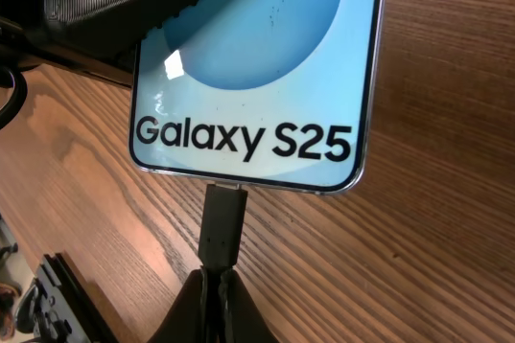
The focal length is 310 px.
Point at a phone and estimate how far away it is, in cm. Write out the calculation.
Pixel: (254, 68)
Endpoints: (135, 72), (371, 98)
Span in pixels = √((371 − 135)² + (98 − 72)²) = 237 px
Real span ≈ 6.9 cm
Distance = focal length × real span / span in pixels = 310 × 6.9 / 237 = 9.0 cm
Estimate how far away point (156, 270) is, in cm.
27.4
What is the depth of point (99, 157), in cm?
33.8
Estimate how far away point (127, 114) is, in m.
0.321
